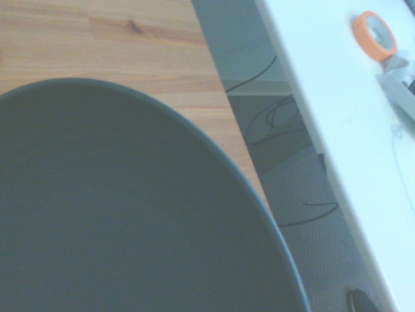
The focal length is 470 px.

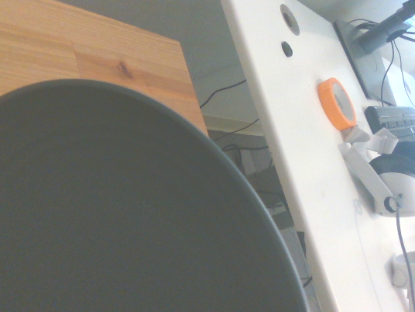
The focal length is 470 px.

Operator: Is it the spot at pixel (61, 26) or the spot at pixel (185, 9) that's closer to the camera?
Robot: spot at pixel (61, 26)
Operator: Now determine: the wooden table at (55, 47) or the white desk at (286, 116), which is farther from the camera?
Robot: white desk
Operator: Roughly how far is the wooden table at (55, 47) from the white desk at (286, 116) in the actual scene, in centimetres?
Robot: 40.1
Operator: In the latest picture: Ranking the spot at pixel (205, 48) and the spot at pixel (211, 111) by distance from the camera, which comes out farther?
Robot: spot at pixel (211, 111)
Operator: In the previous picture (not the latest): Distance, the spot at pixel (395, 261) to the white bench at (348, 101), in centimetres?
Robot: 26.8
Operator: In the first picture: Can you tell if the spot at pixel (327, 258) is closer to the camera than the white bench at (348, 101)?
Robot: nope
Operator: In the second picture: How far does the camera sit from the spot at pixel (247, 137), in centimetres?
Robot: 216.4
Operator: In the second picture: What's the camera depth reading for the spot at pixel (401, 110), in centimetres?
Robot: 128.0
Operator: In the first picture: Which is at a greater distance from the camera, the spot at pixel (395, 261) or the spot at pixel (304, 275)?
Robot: spot at pixel (304, 275)
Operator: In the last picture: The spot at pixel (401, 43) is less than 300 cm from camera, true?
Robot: yep
